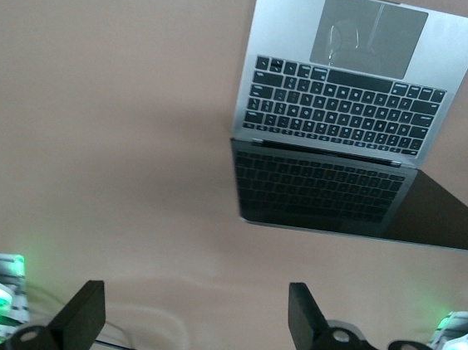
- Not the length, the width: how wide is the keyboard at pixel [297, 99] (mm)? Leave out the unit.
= 99
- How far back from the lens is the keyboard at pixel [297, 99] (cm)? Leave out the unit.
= 44.7
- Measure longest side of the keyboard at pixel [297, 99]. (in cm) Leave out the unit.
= 27.2
